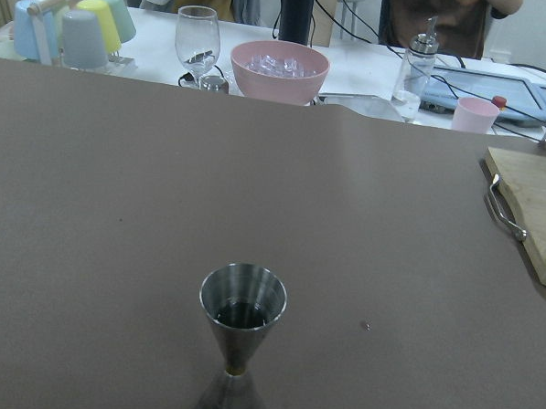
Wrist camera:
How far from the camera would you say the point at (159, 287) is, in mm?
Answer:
371 mm
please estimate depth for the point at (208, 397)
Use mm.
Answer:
301 mm
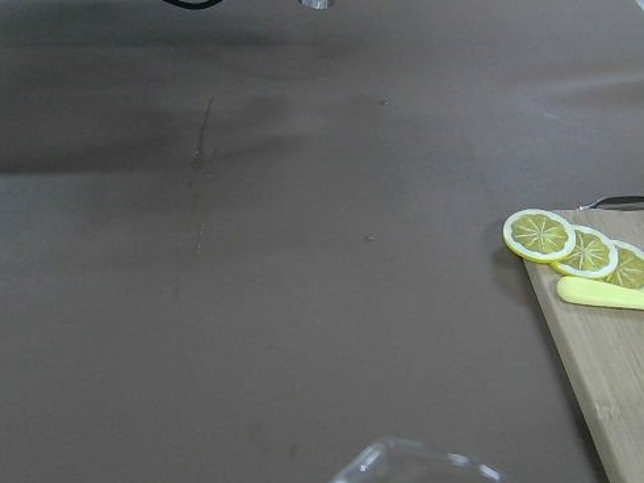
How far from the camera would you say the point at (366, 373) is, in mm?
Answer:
434 mm
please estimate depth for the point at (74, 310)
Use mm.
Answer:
458 mm
